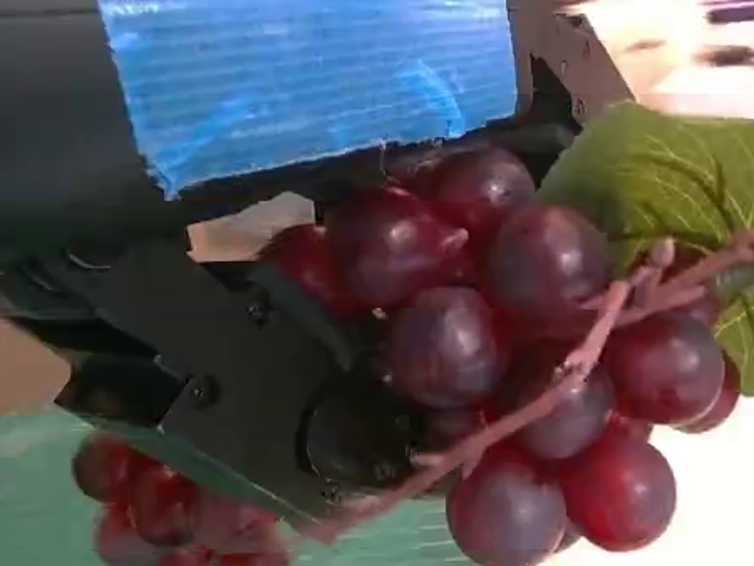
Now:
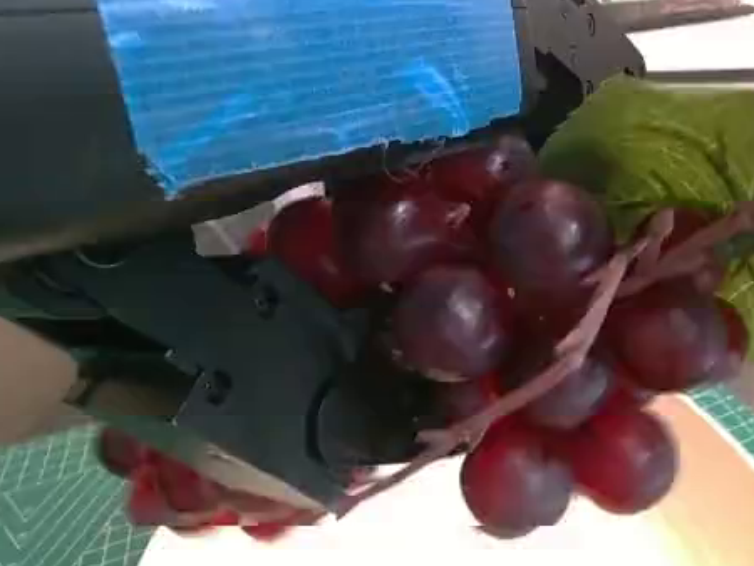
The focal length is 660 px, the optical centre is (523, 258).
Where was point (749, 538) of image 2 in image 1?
out of view
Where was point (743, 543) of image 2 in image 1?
out of view
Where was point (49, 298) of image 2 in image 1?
on the gripper
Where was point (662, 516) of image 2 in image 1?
out of view
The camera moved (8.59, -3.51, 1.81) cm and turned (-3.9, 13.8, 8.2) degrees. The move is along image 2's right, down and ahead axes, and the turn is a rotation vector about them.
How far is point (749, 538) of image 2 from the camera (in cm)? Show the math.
Same point in image 1: out of view, so can't triangulate
Depth ≈ 25.8 cm
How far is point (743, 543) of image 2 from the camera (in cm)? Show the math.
Same point in image 1: out of view, so can't triangulate
Depth ≈ 26.1 cm
